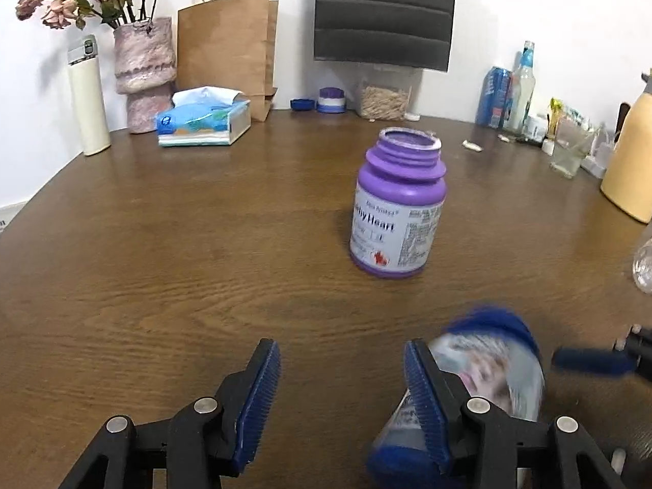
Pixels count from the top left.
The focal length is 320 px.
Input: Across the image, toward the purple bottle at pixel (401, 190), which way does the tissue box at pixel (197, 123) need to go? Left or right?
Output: Right
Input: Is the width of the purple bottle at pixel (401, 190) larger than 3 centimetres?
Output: Yes
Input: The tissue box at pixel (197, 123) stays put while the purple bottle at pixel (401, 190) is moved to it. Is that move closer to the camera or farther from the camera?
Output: Farther
